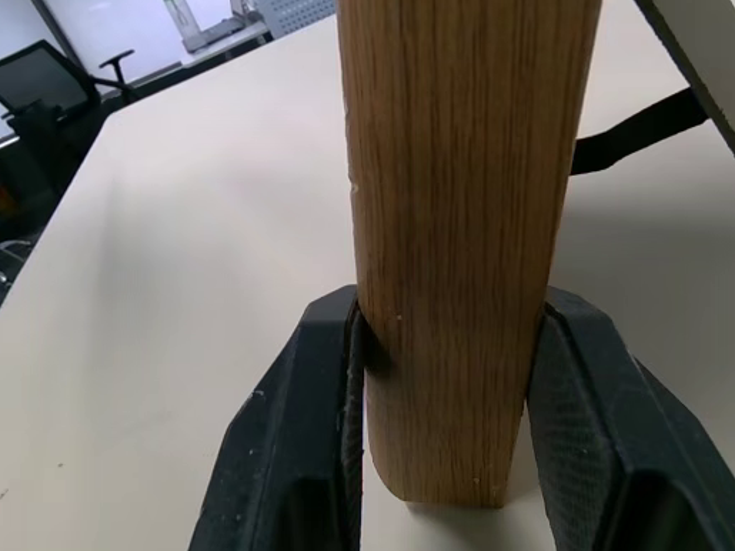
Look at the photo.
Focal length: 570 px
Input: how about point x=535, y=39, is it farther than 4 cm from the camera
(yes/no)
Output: yes
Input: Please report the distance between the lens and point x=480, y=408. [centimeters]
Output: 9.2 cm
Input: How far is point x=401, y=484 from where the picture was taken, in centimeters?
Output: 11.0 cm
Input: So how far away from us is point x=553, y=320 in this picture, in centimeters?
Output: 7.8 cm
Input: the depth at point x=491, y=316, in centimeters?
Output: 7.9 cm
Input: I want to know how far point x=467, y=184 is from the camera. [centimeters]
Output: 6.9 cm
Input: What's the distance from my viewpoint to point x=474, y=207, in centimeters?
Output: 7.0 cm
